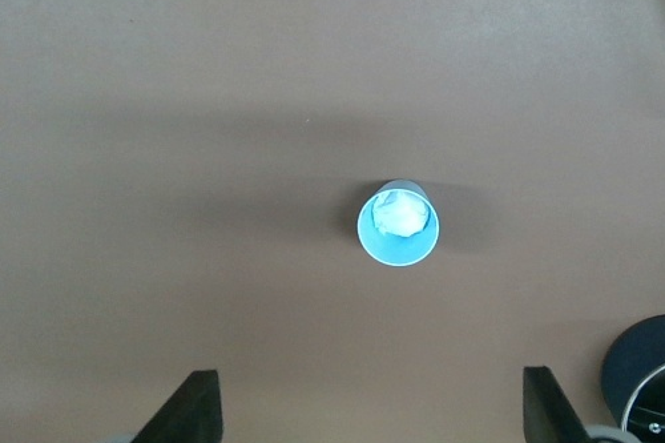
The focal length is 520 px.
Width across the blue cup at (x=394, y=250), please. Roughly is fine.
Close to 8 centimetres.
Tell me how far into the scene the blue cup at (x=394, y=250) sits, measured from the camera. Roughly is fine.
The camera is 52 centimetres from the blue cup at (x=394, y=250).
